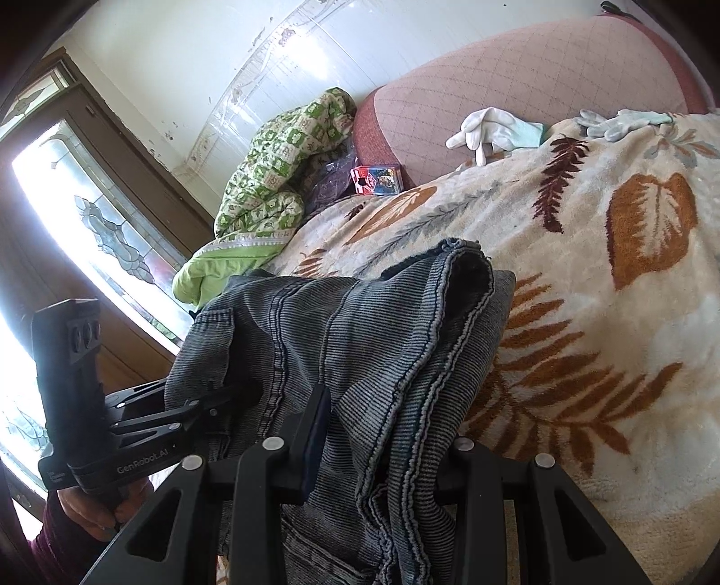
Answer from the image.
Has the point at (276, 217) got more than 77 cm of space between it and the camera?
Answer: no
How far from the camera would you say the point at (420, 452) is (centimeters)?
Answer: 7.9 cm
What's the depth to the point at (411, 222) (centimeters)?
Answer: 35.0 cm
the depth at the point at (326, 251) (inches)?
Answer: 18.3 in
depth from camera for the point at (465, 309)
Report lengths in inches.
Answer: 4.0 in
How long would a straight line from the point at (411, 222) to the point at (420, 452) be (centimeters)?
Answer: 32.3 cm
